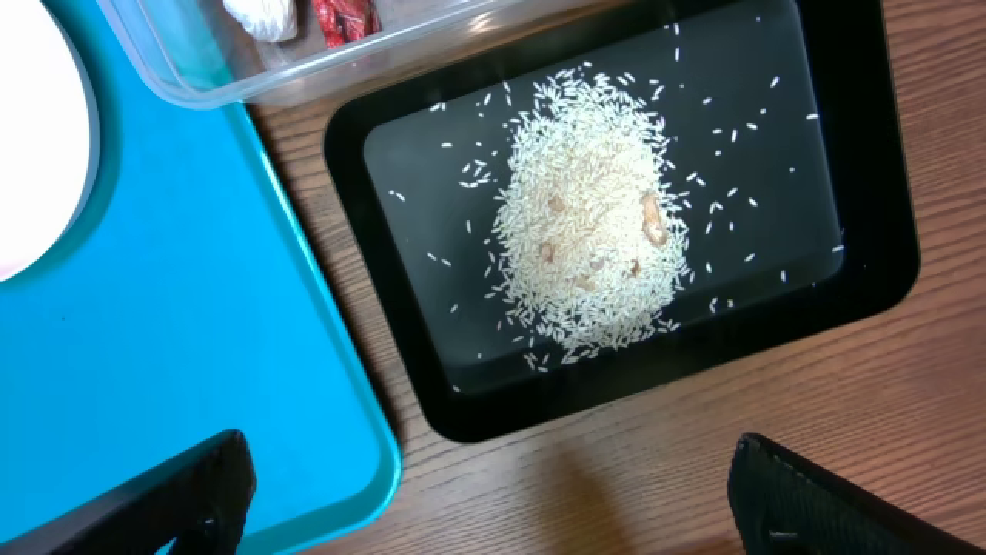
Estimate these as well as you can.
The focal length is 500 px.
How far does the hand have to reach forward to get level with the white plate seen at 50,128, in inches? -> 7.8 in.
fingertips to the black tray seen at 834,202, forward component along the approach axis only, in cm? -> Roughly 20.7 cm ahead of the tips.
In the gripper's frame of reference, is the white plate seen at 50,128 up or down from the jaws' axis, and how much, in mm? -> Move 33 mm up.
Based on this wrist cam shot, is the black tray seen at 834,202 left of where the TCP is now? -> no
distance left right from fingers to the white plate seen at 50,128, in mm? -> Close to 234 mm to the left.
